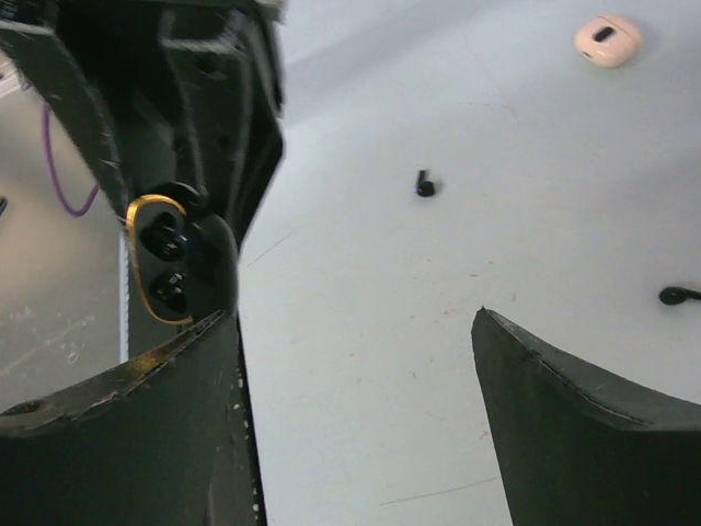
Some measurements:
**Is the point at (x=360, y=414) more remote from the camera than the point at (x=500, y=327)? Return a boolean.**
True

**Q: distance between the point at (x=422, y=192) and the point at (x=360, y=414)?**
20.5cm

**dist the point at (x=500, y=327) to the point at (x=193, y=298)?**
11.4cm

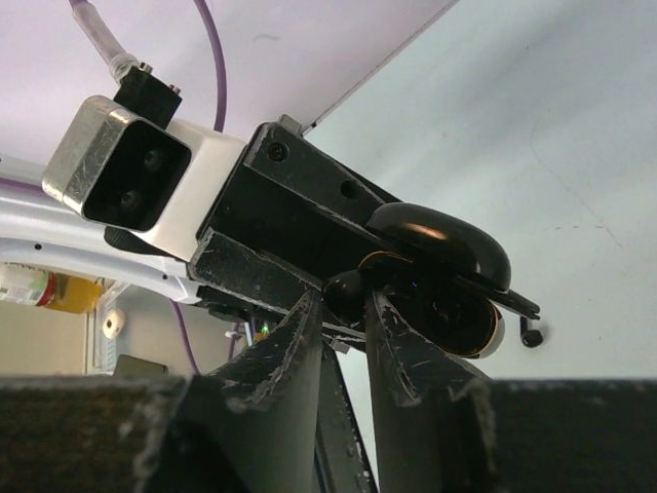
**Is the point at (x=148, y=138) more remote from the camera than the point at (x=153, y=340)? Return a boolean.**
False

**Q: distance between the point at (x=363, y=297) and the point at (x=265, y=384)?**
7.8cm

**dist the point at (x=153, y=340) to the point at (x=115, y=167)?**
68.0cm

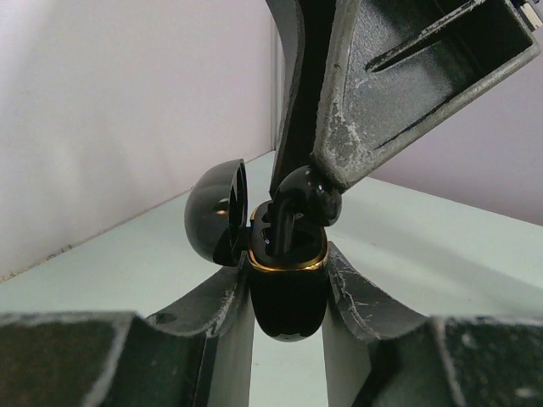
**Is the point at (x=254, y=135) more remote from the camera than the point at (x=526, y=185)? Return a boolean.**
True

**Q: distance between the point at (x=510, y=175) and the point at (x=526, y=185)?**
3.4cm

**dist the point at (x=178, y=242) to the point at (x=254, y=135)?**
39.4cm

